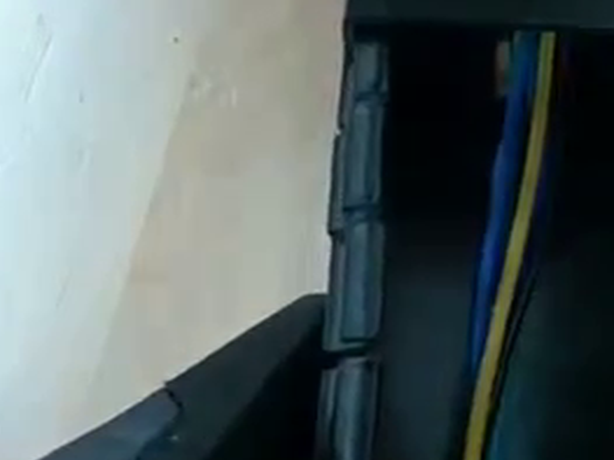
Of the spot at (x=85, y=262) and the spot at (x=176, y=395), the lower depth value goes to the spot at (x=176, y=395).
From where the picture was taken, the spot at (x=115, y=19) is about 0.142 m away.
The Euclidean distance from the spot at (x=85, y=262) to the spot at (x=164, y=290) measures 0.014 m.
